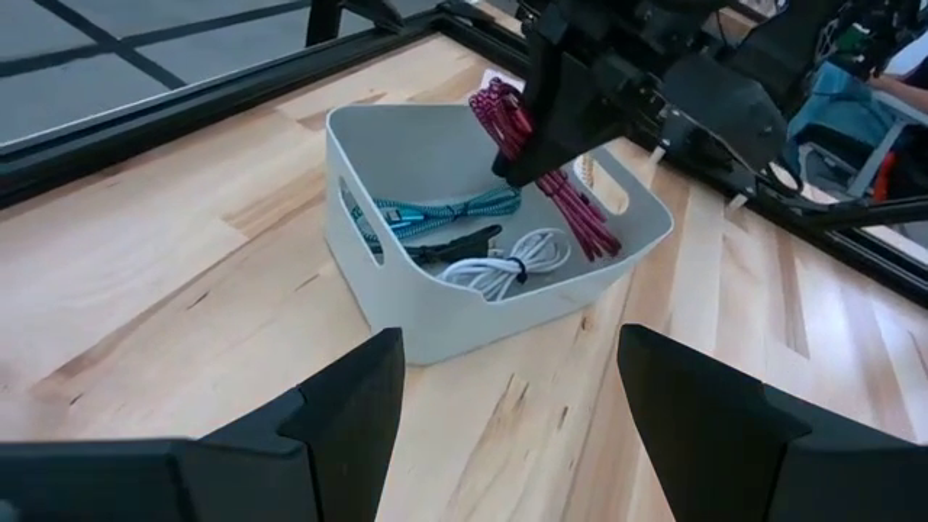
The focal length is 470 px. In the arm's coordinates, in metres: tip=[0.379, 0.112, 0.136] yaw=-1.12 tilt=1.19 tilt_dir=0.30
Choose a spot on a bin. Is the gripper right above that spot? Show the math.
Bin: pixel (434, 313)
Going straight down, the gripper lands: below the picture
Error right in the picture ≈ 0.002 m
Error up in the picture ≈ 0.078 m
Picture right, in the arm's axes = (cos(yaw), sin(yaw)) = (cos(-1.12), sin(-1.12)) = (0.436, -0.900)
Picture up, in the arm's axes = (-sin(yaw), cos(yaw)) = (0.900, 0.436)
Move = error right * picture right + error up * picture up = 0.002 * (0.436, -0.900) + 0.078 * (0.900, 0.436) = (0.071, 0.032) m
Target = tip + move = (0.379, 0.112) + (0.071, 0.032) = (0.450, 0.144) m
Distance to move = sqrt(0.071^2 + 0.032^2) = 0.078 m
Lined up (within 0.02 m)? 0.078 >= 0.02, so no
